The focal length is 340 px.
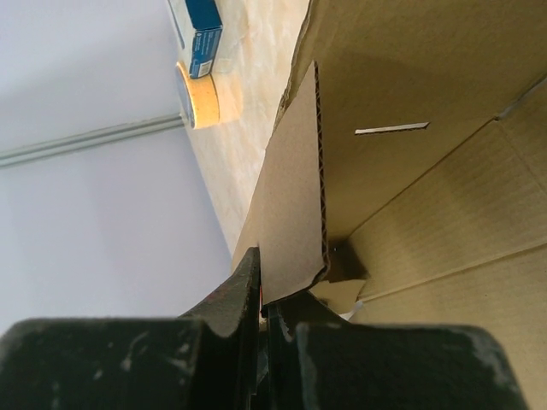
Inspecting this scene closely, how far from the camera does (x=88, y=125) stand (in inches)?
31.99

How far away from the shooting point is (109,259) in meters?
0.806

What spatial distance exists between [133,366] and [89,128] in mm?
933

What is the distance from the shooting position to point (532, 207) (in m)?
0.122

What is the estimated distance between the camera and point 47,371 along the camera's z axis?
3.1 cm

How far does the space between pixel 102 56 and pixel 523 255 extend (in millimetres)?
718

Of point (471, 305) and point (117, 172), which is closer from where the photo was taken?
point (471, 305)

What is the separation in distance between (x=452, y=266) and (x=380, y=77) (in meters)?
0.104

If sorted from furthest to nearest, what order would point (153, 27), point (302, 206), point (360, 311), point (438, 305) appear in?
point (153, 27), point (360, 311), point (438, 305), point (302, 206)

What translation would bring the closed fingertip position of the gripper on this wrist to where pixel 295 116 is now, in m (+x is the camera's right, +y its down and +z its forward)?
(0.010, -0.047, -0.051)

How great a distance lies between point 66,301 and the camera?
0.761 m

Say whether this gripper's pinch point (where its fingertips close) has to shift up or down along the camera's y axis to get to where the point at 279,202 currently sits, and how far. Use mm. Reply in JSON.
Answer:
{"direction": "up", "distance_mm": 22}

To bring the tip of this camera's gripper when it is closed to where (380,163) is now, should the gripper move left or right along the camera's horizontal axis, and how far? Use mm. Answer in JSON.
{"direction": "right", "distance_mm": 55}

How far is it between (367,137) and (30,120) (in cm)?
82.1

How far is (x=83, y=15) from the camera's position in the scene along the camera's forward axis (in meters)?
0.532

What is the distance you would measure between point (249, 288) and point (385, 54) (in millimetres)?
86

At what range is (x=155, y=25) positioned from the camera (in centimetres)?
60.2

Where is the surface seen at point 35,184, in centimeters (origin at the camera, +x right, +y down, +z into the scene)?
(-57.9, -5.6, 80.6)

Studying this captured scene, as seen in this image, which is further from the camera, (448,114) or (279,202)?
(448,114)

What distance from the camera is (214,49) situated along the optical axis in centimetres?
41.7

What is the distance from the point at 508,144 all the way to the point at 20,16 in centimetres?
65.2

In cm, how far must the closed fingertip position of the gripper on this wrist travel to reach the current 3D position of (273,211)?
4.5

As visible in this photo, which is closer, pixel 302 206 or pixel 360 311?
pixel 302 206

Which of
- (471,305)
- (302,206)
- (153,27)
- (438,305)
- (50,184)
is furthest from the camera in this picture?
(50,184)

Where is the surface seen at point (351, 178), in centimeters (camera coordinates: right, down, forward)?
(4.0, -1.5, 17.1)

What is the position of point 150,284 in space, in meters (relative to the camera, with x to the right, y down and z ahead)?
(-0.299, 0.186, 0.815)

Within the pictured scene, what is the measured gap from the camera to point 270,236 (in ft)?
0.347
